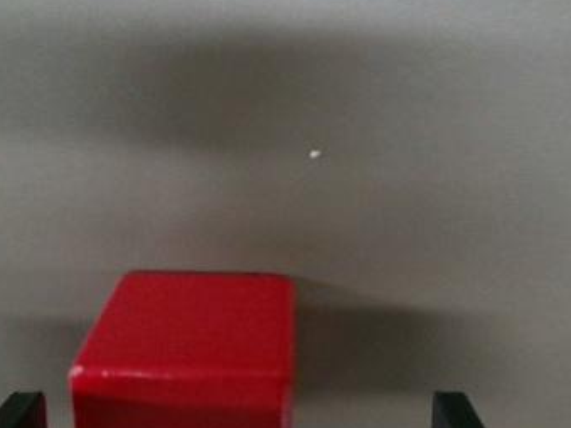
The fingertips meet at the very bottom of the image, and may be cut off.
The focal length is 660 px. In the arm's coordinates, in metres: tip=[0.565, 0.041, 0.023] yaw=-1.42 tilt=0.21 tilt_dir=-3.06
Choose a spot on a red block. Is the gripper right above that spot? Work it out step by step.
Red block: at (184, 403)
Spot straight below the gripper: (240, 407)
Gap right in the image ≈ -0.010 m
Gap up in the image ≈ 0.014 m
Image right, in the arm's axes = (cos(yaw), sin(yaw)) = (cos(-1.42), sin(-1.42)) = (0.150, -0.989)
Image up, in the arm's axes = (-sin(yaw), cos(yaw)) = (0.989, 0.150)
Move = gap right * image right + gap up * image up = -0.010 * (0.150, -0.989) + 0.014 * (0.989, 0.150) = (0.012, 0.012) m
Target = tip + move = (0.565, 0.041) + (0.012, 0.012) = (0.577, 0.053) m
Distance to move = sqrt(0.012^2 + 0.012^2) = 0.017 m
Lined up (within 0.02 m)? 0.017 < 0.02, so yes
